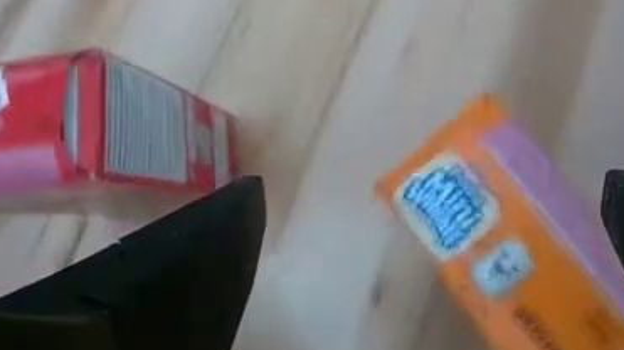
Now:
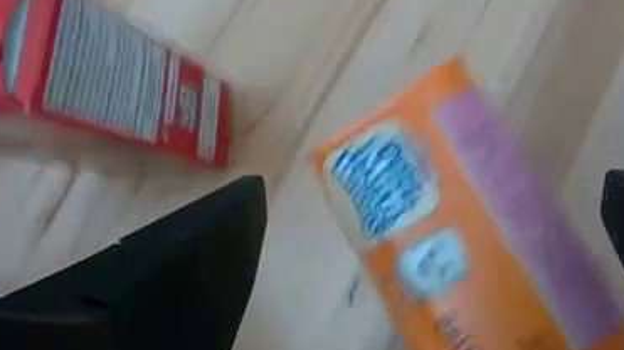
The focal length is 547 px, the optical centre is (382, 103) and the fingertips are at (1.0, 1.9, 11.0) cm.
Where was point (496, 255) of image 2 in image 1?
[554, 256]
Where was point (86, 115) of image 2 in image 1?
[135, 170]
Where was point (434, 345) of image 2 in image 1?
[513, 334]
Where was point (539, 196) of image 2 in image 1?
[578, 203]
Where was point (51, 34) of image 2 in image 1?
[102, 102]
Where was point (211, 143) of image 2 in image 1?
[224, 174]
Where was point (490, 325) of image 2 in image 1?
[557, 312]
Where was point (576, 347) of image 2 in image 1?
out of view
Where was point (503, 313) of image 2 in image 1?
[566, 302]
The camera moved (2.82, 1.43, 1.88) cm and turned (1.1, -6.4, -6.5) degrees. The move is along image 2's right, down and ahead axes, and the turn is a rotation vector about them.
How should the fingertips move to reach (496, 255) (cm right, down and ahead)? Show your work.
Match in image 1: (554, 256)
Lens distortion: small
Without the rotation = (554, 256) rotated by (-1.1, 6.4, 6.5) degrees = (605, 297)
Shift in x = 605 - 496 = 109 px
Pixels from centre = 605 - 382 = 223 px
Depth = (focal length * move right - pixels from centre * move ahead) / shift = (547 * 2.82 - 223 * 1.88) / 109 = (1542.54 - 419.24) / 109 = 1123.3 / 109 = 10.3 cm
Right of the camera = (x - centre x) * depth / focal length = (496 - 382) * 10.3 / 547 = 2.1 cm
Down from the camera = (y - centre y) * depth / focal length = (255 - 103) * 10.3 / 547 = 2.9 cm
From the fingertips = (right, down, depth) - fingertips = (2.1, 2.9, 10.3) - (1.0, 1.9, 11.0) = (1.1, 1.0, -0.7) cm
Would closing now pinch that exact spot? yes
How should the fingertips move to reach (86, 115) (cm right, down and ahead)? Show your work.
Match in image 1: (135, 170)
Lens distortion: small
Without the rotation = (135, 170) rotated by (-1.1, 6.4, 6.5) degrees = (199, 154)
Shift in x = 199 - 86 = 113 px
Pixels from centre = 199 - 382 = -183 px
Depth = (focal length * move right - pixels from centre * move ahead) / shift = (547 * 2.82 - (-183) * 1.88) / 113 = (1542.54 - (-344.04)) / 113 = 1886.58 / 113 = 16.7 cm
Right of the camera = (x - centre x) * depth / focal length = (86 - 382) * 16.7 / 547 = -9.0 cm
Down from the camera = (y - centre y) * depth / focal length = (115 - 103) * 16.7 / 547 = 0.4 cm
From the fingertips = (right, down, depth) - fingertips = (-9.0, 0.4, 16.7) - (1.0, 1.9, 11.0) = (-10.0, -1.5, 5.7) cm
Would closing now pinch that exact spot? no
